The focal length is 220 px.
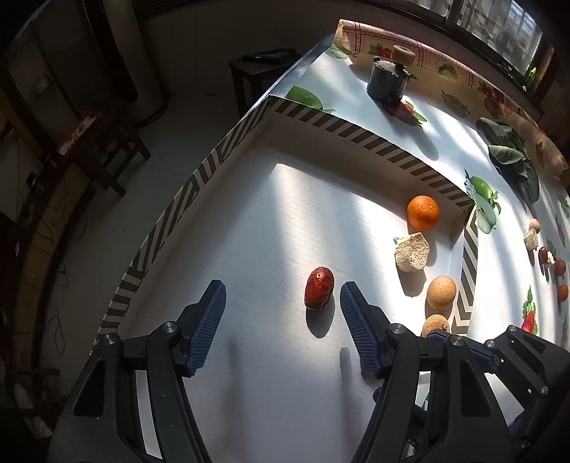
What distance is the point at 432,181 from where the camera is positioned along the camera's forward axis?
0.531ft

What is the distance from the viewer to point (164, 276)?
0.140 metres

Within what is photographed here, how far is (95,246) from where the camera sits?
936 mm

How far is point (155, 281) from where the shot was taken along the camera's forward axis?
0.136 meters

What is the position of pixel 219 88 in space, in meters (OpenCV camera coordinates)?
(-0.473, -1.089, 1.349)

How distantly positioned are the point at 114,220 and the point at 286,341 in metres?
1.327

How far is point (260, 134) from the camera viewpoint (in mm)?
192

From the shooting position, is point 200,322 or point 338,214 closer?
point 200,322

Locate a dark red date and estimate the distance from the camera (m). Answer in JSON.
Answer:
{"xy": [319, 289], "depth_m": 0.125}

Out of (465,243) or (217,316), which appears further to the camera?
(465,243)

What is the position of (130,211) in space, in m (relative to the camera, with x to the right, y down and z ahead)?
(-0.868, -0.124, 1.035)

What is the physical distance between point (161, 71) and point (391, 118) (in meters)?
1.812

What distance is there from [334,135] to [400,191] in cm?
8.0

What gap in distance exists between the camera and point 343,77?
27.0cm

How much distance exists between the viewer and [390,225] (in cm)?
17.0

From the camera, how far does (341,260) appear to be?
157mm

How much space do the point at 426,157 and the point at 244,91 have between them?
1116 millimetres

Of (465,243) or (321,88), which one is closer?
(465,243)

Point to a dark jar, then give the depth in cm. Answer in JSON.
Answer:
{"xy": [390, 83], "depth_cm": 22.1}
